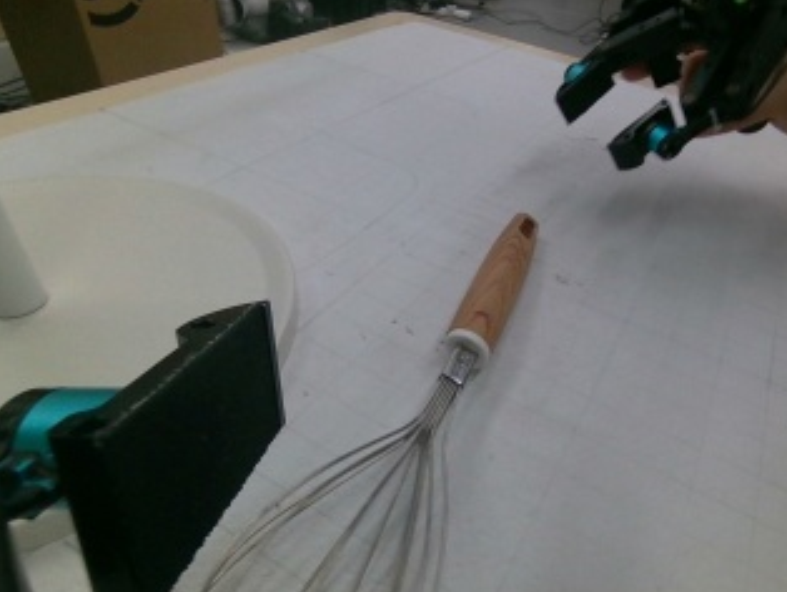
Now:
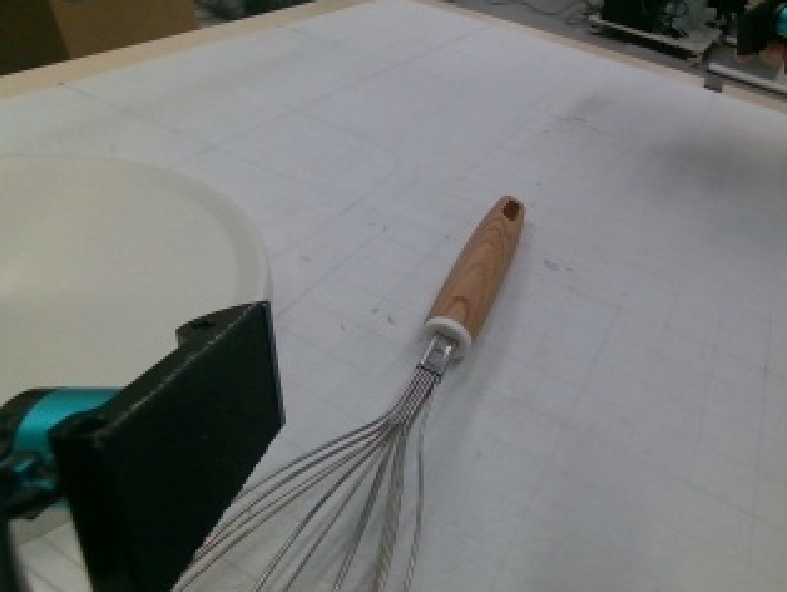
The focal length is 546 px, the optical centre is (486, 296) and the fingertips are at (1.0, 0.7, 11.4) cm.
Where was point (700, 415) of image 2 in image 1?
[704, 423]
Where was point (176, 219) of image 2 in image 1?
[209, 236]
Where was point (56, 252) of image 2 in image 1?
[101, 266]
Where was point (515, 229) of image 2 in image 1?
[530, 246]
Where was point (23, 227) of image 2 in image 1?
[72, 243]
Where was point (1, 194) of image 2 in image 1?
[51, 213]
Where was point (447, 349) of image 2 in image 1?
[468, 360]
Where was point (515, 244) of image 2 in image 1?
[529, 260]
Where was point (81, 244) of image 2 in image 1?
[124, 259]
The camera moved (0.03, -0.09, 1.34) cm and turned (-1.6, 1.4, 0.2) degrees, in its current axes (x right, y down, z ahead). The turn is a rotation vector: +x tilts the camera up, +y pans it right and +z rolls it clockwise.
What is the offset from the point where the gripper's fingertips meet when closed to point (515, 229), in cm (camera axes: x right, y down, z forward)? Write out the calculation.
In image 1: (530, 246)
Lens distortion: small
With the camera's turn undone = (530, 246) rotated by (1.6, -1.4, -0.2) degrees = (517, 231)
Parallax in x = 517 - 515 = 2 px, too small to triangulate
Depth ≈ 28.2 cm
Right of the camera = (x - centre x) · depth / focal length = (515 - 486) · 28.2 / 546 = 1.5 cm
Down from the camera = (y - centre y) · depth / focal length = (229 - 296) · 28.2 / 546 = -3.5 cm
From the fingertips = (right, down, depth) - fingertips = (1.5, -3.5, 28.2) - (1.0, 0.7, 11.4) = (0.5, -4.2, 16.8) cm
Between the fingers? no
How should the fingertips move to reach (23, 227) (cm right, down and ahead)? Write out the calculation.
In image 1: (72, 243)
Lens distortion: small
With the camera's turn undone = (72, 243) rotated by (1.6, -1.4, -0.2) degrees = (49, 228)
Parallax in x = 49 - 23 = 26 px
Pixels from centre = 49 - 486 = -437 px
Depth = (focal length · move right - pixels from centre · move ahead) / parallax = (546 · 0.03 - (-437) · 1.34) / 26 = (16.38 - (-585.58)) / 26 = 601.96 / 26 = 23.2 cm
Right of the camera ≈ -19.9 cm
Down from the camera ≈ -3.0 cm
From the fingertips = (right, down, depth) - fingertips = (-19.9, -3.0, 23.2) - (1.0, 0.7, 11.4) = (-20.9, -3.7, 11.8) cm
Between the fingers? no
